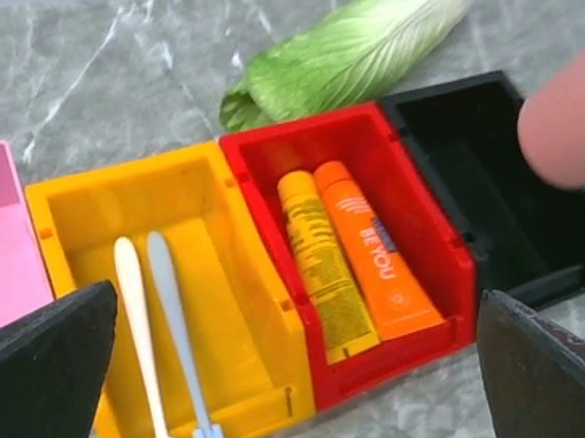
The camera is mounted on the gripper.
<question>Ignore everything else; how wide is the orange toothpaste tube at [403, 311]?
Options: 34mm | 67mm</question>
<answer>34mm</answer>
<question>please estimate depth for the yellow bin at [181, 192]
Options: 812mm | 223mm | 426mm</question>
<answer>426mm</answer>
